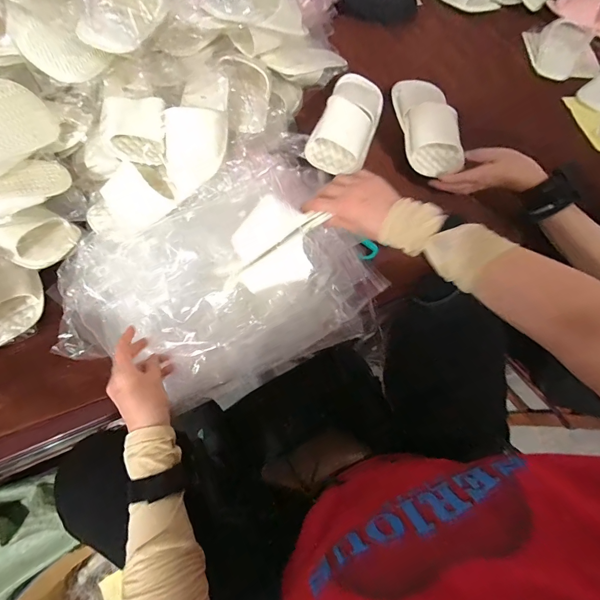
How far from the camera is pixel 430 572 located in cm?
23.6

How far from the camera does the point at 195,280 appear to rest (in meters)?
0.54

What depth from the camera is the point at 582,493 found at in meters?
0.24

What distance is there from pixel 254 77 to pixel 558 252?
668mm

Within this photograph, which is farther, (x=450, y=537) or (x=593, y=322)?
(x=593, y=322)

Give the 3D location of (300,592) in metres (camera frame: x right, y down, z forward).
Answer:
(-0.002, 0.224, 0.273)

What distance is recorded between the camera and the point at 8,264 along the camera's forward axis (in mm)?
492

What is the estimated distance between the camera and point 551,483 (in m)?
0.26

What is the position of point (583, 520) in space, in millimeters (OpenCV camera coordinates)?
(167, 131, 227)

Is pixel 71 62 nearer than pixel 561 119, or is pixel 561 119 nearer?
pixel 71 62

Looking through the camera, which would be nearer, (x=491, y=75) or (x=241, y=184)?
(x=241, y=184)

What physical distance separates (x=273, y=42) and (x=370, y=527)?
0.78 m

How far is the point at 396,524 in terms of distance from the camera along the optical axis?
11.19 inches

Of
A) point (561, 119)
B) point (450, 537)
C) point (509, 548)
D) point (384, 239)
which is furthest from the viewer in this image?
point (561, 119)

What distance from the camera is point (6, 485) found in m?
0.62

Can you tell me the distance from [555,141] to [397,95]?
0.40 metres

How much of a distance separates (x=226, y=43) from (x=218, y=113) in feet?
0.85

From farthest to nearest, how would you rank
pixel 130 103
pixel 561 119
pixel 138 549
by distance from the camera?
pixel 561 119 > pixel 130 103 > pixel 138 549

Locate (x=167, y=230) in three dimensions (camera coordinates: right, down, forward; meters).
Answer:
(-0.210, -0.109, 0.508)

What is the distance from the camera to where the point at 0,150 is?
459mm

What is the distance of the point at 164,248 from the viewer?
0.51 metres

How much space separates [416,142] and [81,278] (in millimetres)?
661

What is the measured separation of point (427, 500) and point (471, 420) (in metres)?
0.31
